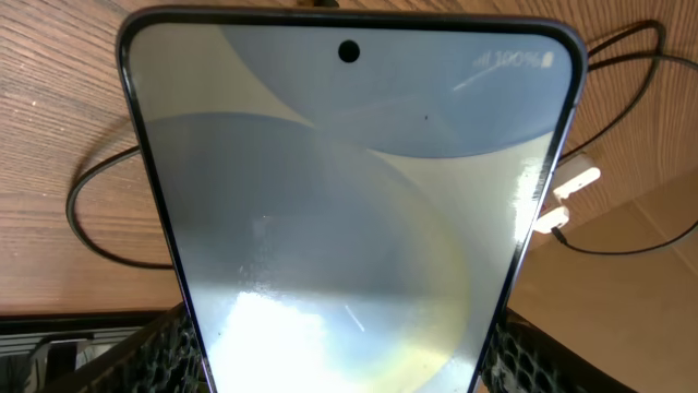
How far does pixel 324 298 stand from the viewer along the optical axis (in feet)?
0.260

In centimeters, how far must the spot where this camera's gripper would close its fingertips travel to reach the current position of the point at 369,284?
2.4

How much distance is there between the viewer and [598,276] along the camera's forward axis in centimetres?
74.8

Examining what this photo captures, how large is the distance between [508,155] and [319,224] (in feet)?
0.122

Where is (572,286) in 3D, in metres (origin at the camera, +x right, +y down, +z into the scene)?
(0.490, 0.197, 0.776)

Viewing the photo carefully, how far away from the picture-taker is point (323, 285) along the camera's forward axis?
7.7 cm

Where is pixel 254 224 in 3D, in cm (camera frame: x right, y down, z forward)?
(-1.9, 0.5, 7.0)

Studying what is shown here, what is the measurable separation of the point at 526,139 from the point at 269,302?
0.205 feet

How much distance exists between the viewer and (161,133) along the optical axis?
2.45 inches

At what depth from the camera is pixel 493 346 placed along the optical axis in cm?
8.5

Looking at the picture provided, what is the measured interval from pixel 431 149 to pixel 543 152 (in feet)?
0.064

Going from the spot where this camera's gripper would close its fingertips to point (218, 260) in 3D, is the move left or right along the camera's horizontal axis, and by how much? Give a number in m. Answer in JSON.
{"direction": "left", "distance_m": 0.027}

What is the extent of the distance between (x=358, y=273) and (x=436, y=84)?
1.61 inches

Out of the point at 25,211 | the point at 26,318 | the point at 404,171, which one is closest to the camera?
the point at 404,171

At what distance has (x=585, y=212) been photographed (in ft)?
2.294

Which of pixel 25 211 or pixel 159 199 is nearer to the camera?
pixel 159 199

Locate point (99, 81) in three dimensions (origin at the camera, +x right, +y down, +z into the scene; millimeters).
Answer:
(-128, -59, 180)

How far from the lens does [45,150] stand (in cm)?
20.4

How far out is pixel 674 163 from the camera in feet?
2.011

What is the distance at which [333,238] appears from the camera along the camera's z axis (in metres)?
0.071

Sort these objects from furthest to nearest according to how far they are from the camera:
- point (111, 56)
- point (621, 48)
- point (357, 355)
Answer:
point (621, 48) → point (111, 56) → point (357, 355)

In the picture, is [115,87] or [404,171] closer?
[404,171]

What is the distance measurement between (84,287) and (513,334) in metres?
0.401

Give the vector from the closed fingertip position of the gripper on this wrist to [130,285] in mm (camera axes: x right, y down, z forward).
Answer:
(-228, 58, 271)

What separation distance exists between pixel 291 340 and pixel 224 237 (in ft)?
0.106

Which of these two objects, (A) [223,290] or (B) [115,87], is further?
(B) [115,87]

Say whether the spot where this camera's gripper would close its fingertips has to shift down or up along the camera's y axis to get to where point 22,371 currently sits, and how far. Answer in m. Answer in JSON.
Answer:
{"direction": "down", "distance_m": 0.148}
